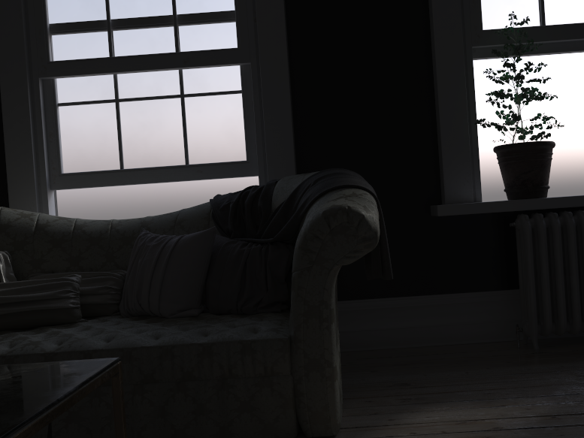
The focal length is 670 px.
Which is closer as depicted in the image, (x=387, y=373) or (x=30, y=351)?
(x=30, y=351)

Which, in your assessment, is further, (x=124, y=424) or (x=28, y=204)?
(x=28, y=204)

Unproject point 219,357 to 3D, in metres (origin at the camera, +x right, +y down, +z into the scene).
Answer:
(-0.29, 0.56, 2.73)

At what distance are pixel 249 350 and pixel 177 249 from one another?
0.85 meters

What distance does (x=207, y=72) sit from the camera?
437 cm

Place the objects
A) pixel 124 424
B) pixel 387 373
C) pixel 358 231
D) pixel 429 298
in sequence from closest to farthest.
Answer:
pixel 124 424 → pixel 358 231 → pixel 387 373 → pixel 429 298

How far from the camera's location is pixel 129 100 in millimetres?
4400

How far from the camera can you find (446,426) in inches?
107

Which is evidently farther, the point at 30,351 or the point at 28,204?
the point at 28,204

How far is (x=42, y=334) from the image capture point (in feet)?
10.1

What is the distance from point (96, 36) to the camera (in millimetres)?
4362

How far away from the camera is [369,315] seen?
433 cm

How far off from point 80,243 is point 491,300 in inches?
100

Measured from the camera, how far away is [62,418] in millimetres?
2765

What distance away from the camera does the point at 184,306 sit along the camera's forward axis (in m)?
3.29

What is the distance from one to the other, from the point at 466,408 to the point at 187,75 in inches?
107

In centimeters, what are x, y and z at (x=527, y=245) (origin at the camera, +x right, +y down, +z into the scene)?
(140, 16, 390)

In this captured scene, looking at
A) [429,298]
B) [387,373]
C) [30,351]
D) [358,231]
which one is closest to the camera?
[358,231]

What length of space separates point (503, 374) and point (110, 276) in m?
2.15

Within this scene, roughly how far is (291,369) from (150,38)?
2.55 metres

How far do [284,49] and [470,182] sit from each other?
4.76ft

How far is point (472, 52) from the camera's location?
4175 mm

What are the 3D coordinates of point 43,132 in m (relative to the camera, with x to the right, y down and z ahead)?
(-1.59, -0.56, 4.38)
